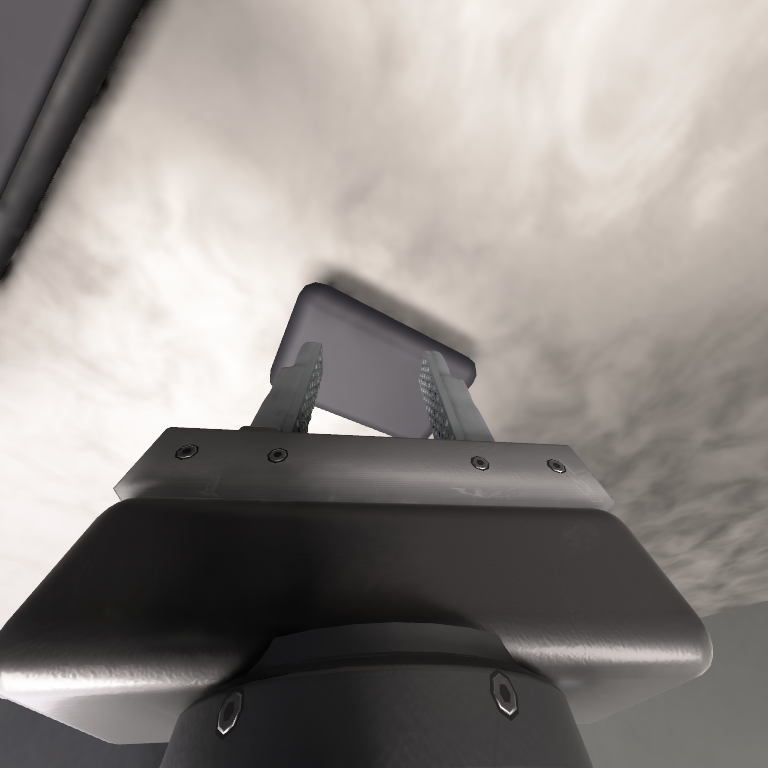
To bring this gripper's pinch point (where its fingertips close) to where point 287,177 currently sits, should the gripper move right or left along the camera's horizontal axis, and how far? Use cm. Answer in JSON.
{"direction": "left", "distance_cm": 4.8}

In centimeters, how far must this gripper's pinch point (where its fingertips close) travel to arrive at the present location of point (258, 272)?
10.2

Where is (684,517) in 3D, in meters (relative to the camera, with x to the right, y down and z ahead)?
(0.372, 0.165, 0.355)

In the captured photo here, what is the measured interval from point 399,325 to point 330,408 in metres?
0.081

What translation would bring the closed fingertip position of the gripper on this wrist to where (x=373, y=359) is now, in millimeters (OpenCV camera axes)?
(-1, -4, 32)

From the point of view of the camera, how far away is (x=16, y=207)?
15.6cm

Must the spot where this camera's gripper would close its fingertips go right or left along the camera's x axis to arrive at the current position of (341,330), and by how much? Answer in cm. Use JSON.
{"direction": "left", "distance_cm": 2.1}

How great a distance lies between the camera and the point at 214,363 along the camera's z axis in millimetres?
225

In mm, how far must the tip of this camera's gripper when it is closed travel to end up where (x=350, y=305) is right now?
44

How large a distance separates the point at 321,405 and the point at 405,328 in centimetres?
8.5

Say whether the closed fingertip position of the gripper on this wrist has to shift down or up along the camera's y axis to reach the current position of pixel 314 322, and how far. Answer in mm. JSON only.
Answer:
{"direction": "up", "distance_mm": 26}

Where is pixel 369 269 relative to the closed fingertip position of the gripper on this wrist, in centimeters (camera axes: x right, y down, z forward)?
(-0.3, -6.4, 2.8)

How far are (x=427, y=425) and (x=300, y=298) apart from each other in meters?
0.132

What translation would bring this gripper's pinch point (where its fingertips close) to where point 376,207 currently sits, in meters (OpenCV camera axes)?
(0.002, -0.094, 0.009)

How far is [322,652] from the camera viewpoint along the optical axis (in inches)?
1.47

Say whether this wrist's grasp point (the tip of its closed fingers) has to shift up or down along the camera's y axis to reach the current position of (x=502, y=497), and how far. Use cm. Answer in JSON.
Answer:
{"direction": "down", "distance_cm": 3.8}

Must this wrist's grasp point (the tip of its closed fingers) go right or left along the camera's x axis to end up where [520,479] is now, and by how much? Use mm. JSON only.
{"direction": "right", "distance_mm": 40}

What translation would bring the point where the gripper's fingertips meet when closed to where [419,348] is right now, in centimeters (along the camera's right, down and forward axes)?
(3.1, -1.2, 3.1)

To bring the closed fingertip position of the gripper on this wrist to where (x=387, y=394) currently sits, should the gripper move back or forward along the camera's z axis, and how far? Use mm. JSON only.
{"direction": "forward", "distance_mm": 48}

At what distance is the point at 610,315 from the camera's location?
8.38 inches
